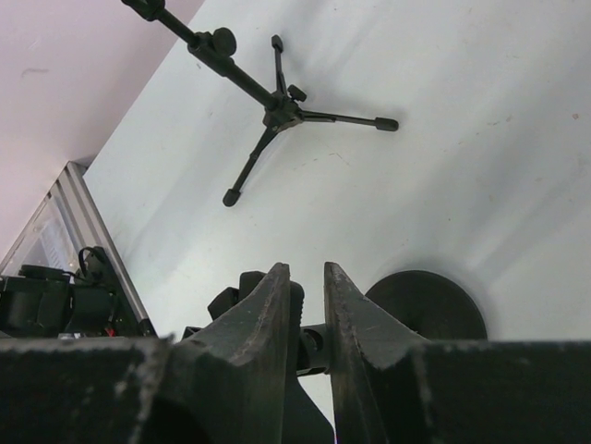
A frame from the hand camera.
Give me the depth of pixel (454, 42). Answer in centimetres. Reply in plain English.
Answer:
From the viewpoint of this photo, pixel (454, 42) is 36.8 centimetres away.
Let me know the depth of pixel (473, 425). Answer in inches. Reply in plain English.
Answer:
The range from the camera to pixel (473, 425) is 1.2 inches.
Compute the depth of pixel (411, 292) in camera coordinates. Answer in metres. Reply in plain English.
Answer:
From where the picture was taken, pixel (411, 292) is about 0.327 metres away.
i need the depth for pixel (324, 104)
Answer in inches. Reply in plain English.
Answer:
Pixel (324, 104) sits 17.1 inches from the camera.
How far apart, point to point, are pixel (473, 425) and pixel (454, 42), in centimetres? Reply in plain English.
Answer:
Pixel (473, 425) and pixel (454, 42) sit about 40.9 centimetres from each other.
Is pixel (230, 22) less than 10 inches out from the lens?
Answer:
No
